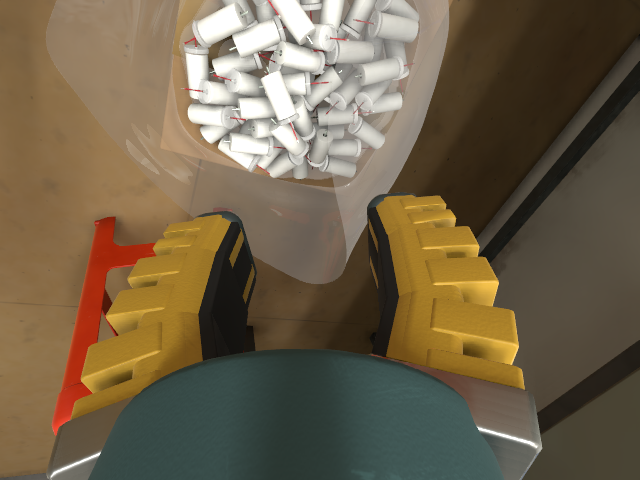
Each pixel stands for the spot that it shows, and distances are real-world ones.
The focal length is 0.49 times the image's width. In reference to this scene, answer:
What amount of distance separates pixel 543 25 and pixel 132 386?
40.97 inches

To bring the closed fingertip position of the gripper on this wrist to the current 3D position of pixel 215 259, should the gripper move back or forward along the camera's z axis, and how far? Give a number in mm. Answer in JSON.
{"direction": "back", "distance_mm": 20}

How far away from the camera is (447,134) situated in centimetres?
88.1

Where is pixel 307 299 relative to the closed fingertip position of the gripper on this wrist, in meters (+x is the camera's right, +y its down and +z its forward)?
(-0.040, 0.204, 1.034)

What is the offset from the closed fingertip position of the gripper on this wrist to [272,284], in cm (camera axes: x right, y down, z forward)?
(-15.0, 14.0, 94.6)

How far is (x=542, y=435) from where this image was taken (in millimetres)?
132

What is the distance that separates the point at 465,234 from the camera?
0.089 metres

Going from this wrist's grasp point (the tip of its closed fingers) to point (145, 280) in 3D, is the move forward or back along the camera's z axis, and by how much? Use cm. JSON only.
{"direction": "back", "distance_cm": 2.7}

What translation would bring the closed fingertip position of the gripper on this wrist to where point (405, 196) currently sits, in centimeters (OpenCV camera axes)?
(3.3, -2.0, -0.7)

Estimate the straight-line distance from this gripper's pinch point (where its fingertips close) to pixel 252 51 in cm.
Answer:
23.3

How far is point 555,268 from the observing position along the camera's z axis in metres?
0.926

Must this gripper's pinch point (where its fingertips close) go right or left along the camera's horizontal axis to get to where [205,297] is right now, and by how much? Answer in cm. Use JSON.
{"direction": "left", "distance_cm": 2.5}

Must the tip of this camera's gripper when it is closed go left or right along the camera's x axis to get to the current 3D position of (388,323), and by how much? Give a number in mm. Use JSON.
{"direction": "right", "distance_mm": 19}

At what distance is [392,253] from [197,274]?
54 mm

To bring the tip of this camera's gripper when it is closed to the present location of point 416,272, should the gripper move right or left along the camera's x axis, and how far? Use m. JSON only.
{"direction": "right", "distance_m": 0.028}

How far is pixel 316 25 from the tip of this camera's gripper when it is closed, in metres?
0.244

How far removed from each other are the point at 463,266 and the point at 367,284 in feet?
3.688

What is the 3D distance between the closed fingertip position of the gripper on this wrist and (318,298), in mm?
1065

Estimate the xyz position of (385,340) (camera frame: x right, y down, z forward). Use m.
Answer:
(0.014, 0.021, 0.068)

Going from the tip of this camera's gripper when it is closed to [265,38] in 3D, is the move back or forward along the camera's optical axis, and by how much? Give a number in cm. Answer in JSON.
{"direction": "forward", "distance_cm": 15.2}
